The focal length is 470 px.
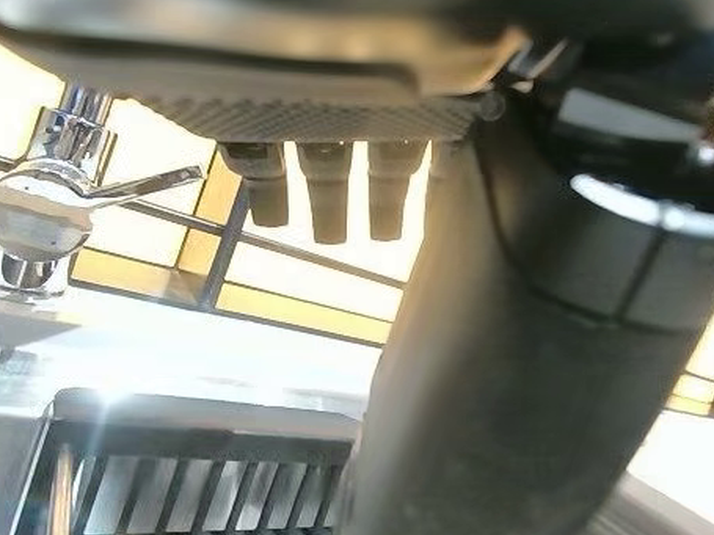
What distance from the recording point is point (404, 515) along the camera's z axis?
78mm

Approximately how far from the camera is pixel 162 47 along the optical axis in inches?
2.24

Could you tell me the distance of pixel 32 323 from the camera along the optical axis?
0.266 m

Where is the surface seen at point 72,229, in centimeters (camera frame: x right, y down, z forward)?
(-14.3, -1.9, 25.1)

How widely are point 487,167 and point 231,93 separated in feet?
0.122

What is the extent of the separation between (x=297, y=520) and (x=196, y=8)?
33.9 centimetres

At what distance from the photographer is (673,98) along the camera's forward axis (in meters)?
0.052

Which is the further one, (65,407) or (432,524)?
(65,407)

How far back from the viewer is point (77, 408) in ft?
0.851

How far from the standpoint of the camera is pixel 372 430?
8.0 centimetres

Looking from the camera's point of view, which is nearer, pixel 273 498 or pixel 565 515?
pixel 565 515

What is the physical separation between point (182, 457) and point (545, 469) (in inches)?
10.40

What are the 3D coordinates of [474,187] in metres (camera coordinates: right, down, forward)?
(0.014, -0.009, 0.056)

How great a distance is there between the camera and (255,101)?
0.232 ft

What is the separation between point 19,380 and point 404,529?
0.851 feet

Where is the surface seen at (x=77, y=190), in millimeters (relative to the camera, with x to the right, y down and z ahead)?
(-144, -39, 258)

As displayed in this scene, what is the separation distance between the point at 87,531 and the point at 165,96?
0.277 meters

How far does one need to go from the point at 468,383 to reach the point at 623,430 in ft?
0.065

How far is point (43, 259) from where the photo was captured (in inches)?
9.84

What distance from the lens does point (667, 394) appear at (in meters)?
0.058

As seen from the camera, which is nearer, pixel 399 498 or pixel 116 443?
pixel 399 498

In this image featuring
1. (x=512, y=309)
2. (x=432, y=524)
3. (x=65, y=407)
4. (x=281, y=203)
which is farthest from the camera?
(x=65, y=407)

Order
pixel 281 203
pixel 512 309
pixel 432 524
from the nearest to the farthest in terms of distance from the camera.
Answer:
pixel 512 309
pixel 432 524
pixel 281 203
